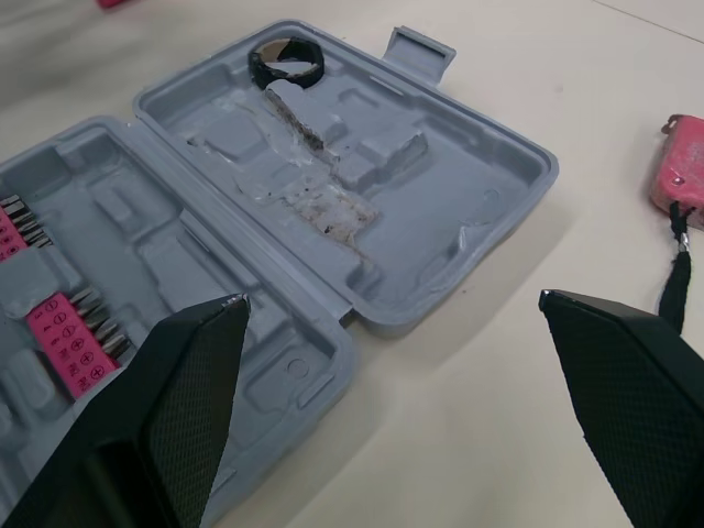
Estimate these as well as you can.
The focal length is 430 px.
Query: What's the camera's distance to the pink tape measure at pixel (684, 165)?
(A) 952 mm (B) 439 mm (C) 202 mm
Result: C
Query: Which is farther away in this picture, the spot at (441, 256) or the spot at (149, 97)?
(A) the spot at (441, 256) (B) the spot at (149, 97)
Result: B
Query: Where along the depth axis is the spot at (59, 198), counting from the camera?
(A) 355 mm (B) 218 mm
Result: B
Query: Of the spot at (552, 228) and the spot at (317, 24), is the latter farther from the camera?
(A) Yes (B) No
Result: A
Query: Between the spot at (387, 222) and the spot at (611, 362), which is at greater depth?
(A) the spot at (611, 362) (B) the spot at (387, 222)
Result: B
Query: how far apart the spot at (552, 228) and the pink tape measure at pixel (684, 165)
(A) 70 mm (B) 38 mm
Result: A
